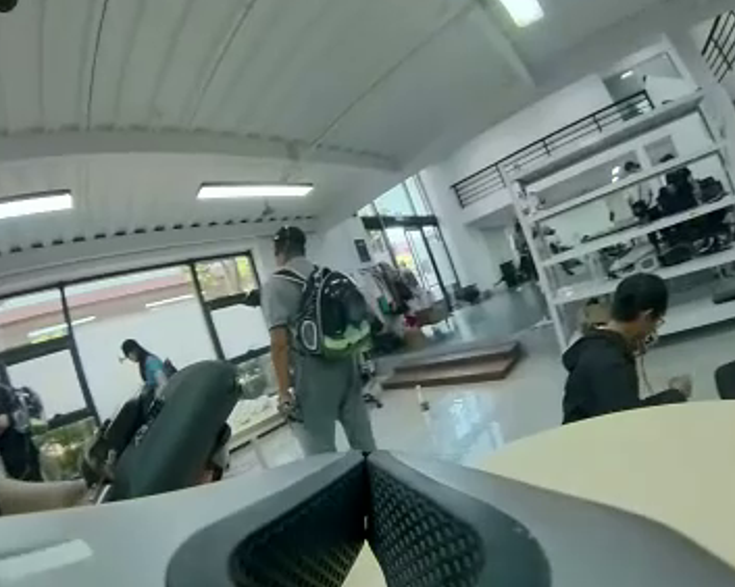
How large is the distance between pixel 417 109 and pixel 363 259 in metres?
3.058

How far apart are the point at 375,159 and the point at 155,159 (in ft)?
8.308

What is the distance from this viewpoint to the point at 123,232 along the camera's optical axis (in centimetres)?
315.0

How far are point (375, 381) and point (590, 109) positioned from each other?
8421 millimetres

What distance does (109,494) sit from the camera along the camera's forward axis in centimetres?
18.8

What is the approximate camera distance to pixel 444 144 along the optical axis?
3.632 m

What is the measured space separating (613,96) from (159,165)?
9933mm

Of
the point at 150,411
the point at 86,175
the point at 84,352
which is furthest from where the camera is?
the point at 84,352

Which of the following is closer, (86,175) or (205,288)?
(86,175)

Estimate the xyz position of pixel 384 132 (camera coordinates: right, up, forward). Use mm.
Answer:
(184, 1787, 3258)

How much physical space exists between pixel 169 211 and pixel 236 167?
1.053m

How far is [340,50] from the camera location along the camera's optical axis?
1.919 m

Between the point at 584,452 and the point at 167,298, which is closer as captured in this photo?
the point at 584,452

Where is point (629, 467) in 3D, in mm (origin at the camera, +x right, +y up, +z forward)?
(500, -328, 445)

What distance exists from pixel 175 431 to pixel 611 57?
159.88 inches

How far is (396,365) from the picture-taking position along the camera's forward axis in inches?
182.75

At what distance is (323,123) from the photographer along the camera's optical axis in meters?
2.768

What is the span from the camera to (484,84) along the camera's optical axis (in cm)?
278.5

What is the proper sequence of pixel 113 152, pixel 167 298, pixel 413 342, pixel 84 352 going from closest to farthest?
pixel 113 152
pixel 84 352
pixel 167 298
pixel 413 342

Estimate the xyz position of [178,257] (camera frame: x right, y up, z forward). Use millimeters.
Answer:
(-2570, 506, 3875)

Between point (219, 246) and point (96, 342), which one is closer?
point (96, 342)

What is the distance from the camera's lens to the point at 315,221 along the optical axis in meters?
5.220

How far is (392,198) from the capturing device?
18.199ft
